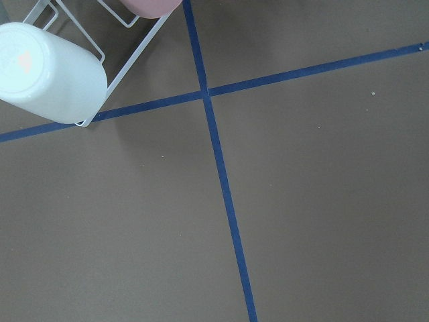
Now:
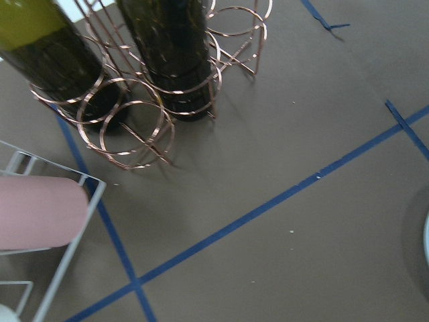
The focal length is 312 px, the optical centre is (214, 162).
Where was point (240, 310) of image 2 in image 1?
[297, 147]
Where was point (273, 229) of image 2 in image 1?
[356, 85]
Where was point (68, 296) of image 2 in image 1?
[136, 84]
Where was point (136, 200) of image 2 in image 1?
[227, 10]
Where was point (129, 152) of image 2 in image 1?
out of view
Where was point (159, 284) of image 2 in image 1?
[228, 101]
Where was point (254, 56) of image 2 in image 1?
out of view
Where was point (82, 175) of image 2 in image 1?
out of view
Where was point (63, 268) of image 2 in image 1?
[137, 55]
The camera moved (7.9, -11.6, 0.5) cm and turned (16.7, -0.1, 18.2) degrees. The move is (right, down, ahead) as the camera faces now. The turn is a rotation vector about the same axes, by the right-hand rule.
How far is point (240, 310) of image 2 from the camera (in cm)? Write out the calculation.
Match in image 1: (297, 147)
Lens distortion: small
With the camera's turn undone = (297, 147) rotated by (-16.7, 0.1, -18.2) degrees = (305, 212)
Parallax in y = 212 - 310 = -98 px
Pixels from centre = 212 - 162 = 50 px
Depth = (focal length * move down - pixels from centre * move ahead) / parallax = (312 * (-11.6) - 50 * 0.5) / (-98) = (-3619.2 - 25) / (-98) = -3644.2 / (-98) = 37.2 cm
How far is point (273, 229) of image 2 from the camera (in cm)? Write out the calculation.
Match in image 1: (356, 85)
Lens distortion: small
With the camera's turn undone = (356, 85) rotated by (-16.7, 0.1, -18.2) degrees = (334, 138)
Parallax in y = 138 - 229 = -91 px
Pixels from centre = 138 - 162 = -24 px
Depth = (focal length * move down - pixels from centre * move ahead) / parallax = (312 * (-11.6) - (-24) * 0.5) / (-91) = (-3619.2 - (-12)) / (-91) = -3607.2 / (-91) = 39.6 cm
